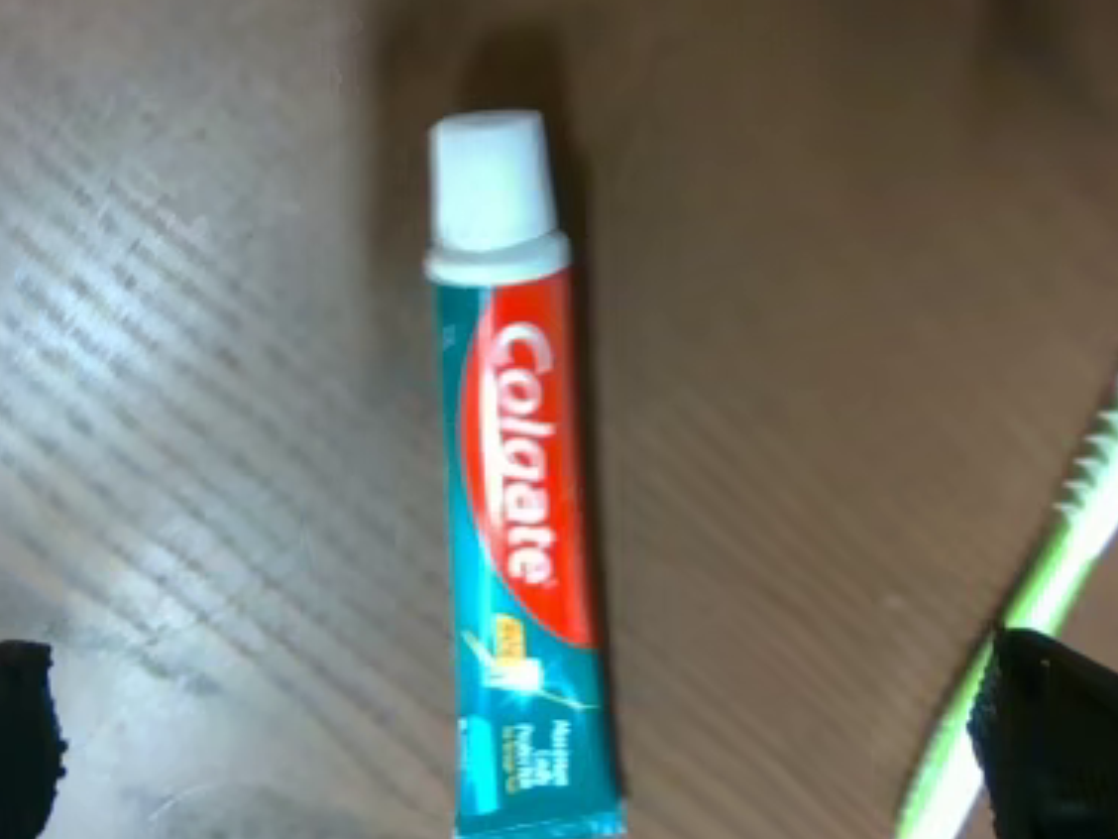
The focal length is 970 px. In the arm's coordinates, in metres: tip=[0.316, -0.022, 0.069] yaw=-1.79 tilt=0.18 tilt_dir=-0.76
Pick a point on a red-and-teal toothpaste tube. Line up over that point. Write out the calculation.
Red-and-teal toothpaste tube: at (515, 551)
Spot straight below the gripper: (456, 447)
Offset right in the image: about 0.009 m
Offset up in the image: about -0.019 m
Image right, in the arm's axes = (cos(yaw), sin(yaw)) = (cos(-1.79), sin(-1.79)) = (-0.217, -0.976)
Image up, in the arm's axes = (-sin(yaw), cos(yaw)) = (0.976, -0.217)
Move = offset right * image right + offset up * image up = 0.009 * (-0.217, -0.976) + (-0.019) * (0.976, -0.217) = (-0.020, -0.005) m
Goal = tip + move = (0.316, -0.022) + (-0.020, -0.005) = (0.296, -0.027) m
Distance to move = sqrt((-0.020)^2 + (-0.005)^2) = 0.021 m
Lined up already (within 0.02 m)? 0.021 >= 0.02, so no
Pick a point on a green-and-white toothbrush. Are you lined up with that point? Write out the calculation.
Green-and-white toothbrush: at (1116, 480)
Spot straight below the gripper: (456, 447)
Offset right in the image: about 0.123 m
Offset up in the image: about -0.016 m
Image right, in the arm's axes = (cos(yaw), sin(yaw)) = (cos(-1.79), sin(-1.79)) = (-0.217, -0.976)
Image up, in the arm's axes = (-sin(yaw), cos(yaw)) = (0.976, -0.217)
Move = offset right * image right + offset up * image up = 0.123 * (-0.217, -0.976) + (-0.016) * (0.976, -0.217) = (-0.042, -0.117) m
Goal = tip + move = (0.316, -0.022) + (-0.042, -0.117) = (0.274, -0.139) m
Distance to move = sqrt((-0.042)^2 + (-0.117)^2) = 0.124 m
Lined up (within 0.02 m)? 0.124 >= 0.02, so no
